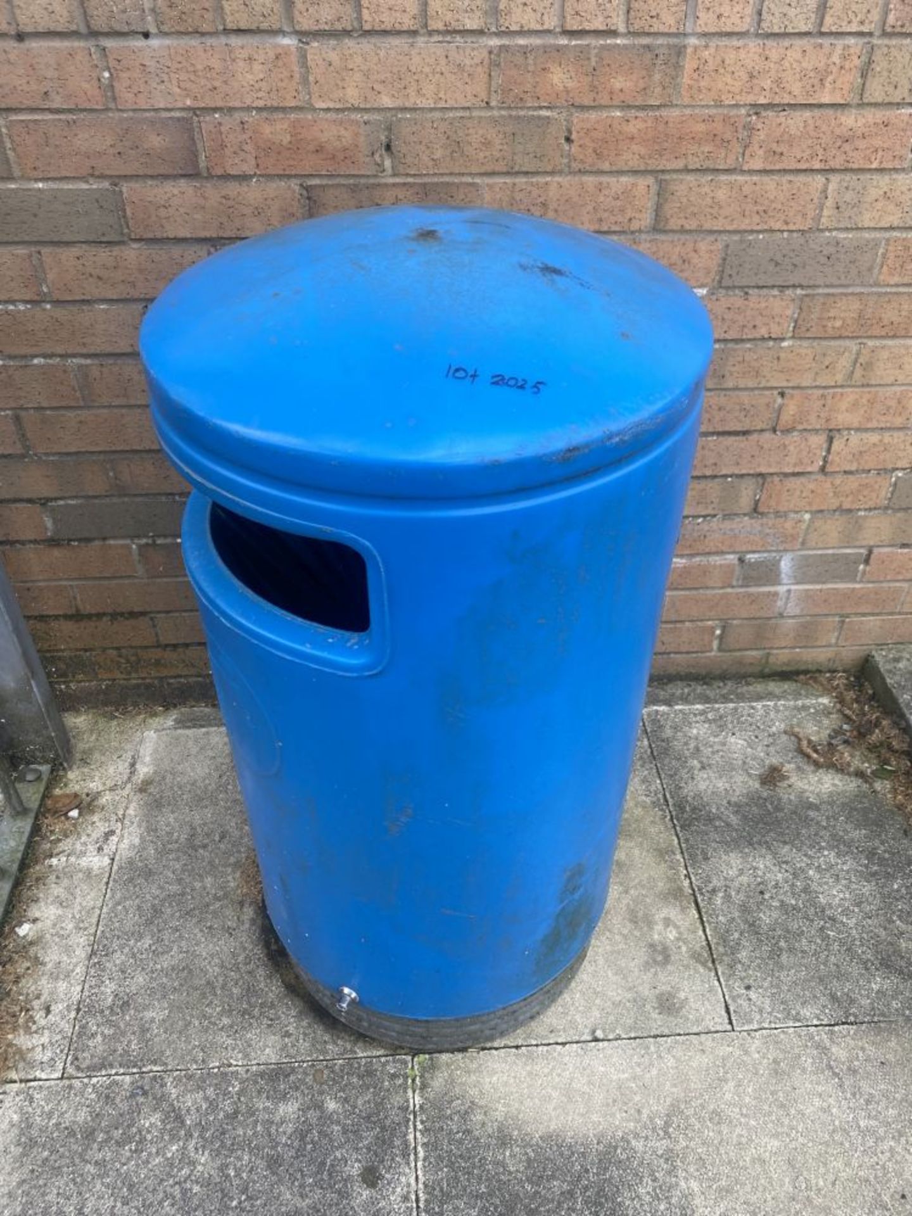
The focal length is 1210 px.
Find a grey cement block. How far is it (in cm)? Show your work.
Location: (190, 933)
Endpoints: (168, 731), (204, 1066)
Size in the image = √((204 - 168)² + (1066 - 731)²) = 337 px
Physical size ≈ 46.8 cm
Distance = focal length × physical size / size in the image = 1210 × 46.8 / 337 = 168.0 cm
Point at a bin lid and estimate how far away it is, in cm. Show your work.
Location: (422, 356)
Endpoints: (145, 366), (709, 342)
Size in the image = √((709 - 145)² + (366 - 342)²) = 565 px
Physical size ≈ 51.3 cm
Distance = focal length × physical size / size in the image = 1210 × 51.3 / 565 = 109.9 cm
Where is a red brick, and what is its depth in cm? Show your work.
Location: (204, 76)
Endpoints: (112, 73), (297, 76)
Size in the image = √((297 - 112)² + (76 - 73)²) = 185 px
Physical size ≈ 23.0 cm
Distance = focal length × physical size / size in the image = 1210 × 23.0 / 185 = 150.4 cm
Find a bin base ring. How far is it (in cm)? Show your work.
Location: (418, 1026)
Endpoints: (285, 983), (540, 1012)
Size in the image = √((540 - 285)² + (1012 - 983)²) = 257 px
Physical size ≈ 33.0 cm
Distance = focal length × physical size / size in the image = 1210 × 33.0 / 257 = 155.4 cm
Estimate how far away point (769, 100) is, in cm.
155.8
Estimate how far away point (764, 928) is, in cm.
170.1
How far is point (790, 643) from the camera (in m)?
2.097
